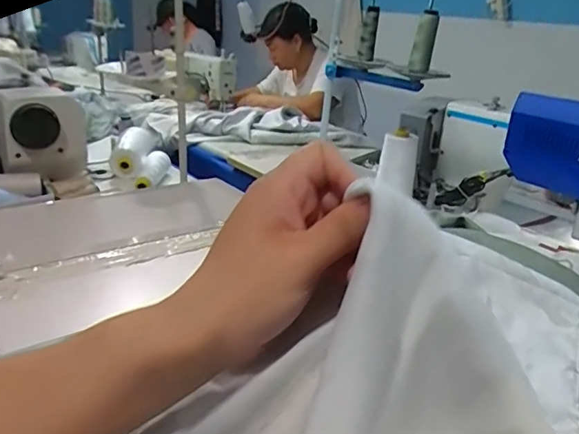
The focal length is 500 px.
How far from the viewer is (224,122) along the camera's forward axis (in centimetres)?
178.3

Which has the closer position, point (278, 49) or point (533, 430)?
point (533, 430)

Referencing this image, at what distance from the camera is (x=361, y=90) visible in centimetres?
221.9

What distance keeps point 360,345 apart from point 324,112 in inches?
40.55

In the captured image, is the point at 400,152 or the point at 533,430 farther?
the point at 400,152

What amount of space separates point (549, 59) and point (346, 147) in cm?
81.2

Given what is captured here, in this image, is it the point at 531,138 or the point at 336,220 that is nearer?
the point at 336,220

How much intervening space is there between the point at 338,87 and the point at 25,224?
1.54 metres

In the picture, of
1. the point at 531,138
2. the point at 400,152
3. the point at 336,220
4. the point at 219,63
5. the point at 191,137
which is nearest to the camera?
the point at 336,220

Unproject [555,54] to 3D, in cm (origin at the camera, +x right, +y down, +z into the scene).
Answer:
(95.4, -58.5, 181.4)

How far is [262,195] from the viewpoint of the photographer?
241mm

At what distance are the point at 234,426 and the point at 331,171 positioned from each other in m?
0.13

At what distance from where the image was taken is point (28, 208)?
87.2 centimetres

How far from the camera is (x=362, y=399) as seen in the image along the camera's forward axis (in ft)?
0.66

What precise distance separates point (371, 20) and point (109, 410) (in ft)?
3.18

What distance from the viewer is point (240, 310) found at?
8.61 inches

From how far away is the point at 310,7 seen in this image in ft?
7.08

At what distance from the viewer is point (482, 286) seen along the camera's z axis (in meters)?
0.62

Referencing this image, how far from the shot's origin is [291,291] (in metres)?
0.23

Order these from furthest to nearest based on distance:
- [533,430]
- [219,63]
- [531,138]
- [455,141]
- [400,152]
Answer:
[219,63] > [455,141] > [400,152] > [531,138] > [533,430]

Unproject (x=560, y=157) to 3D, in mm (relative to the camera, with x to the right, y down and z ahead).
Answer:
(482, -106, 897)

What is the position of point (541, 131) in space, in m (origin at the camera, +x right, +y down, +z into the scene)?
(0.452, -0.153, 0.907)

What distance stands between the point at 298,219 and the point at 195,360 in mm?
82
